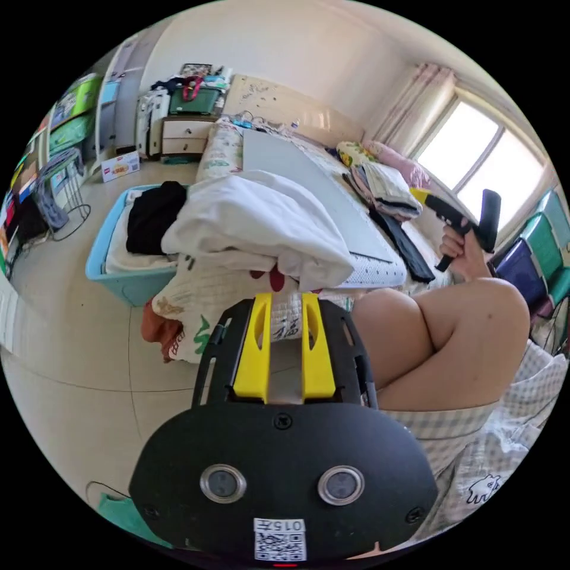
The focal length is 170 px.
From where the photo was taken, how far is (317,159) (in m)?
1.031

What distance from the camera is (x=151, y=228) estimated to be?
0.418 meters

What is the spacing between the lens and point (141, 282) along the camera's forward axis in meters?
0.382

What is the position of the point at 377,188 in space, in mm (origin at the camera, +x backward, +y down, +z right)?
(-703, -541, 473)

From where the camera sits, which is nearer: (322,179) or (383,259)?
(383,259)

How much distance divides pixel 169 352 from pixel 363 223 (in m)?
0.688

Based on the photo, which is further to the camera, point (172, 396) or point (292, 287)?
point (172, 396)

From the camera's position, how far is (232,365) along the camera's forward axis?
0.069m

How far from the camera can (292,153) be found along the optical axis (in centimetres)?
80.8

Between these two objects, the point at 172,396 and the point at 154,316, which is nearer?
the point at 154,316

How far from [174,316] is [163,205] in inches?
18.24

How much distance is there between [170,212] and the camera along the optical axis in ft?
1.557

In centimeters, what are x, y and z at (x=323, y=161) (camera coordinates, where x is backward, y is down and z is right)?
(-105.4, -101.2, 28.1)

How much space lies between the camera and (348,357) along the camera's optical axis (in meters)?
0.073

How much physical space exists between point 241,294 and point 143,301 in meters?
0.539

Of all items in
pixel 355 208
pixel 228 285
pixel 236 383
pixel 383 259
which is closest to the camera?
pixel 236 383

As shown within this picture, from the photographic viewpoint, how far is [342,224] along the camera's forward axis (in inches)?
16.45

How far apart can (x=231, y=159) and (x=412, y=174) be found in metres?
1.575

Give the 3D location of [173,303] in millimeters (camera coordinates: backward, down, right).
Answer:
(-237, 19, -189)

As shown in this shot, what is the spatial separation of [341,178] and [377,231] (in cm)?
59.8

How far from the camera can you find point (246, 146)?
61.1 centimetres

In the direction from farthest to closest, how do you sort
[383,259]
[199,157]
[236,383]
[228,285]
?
[199,157], [383,259], [228,285], [236,383]

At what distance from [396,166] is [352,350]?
1903 millimetres
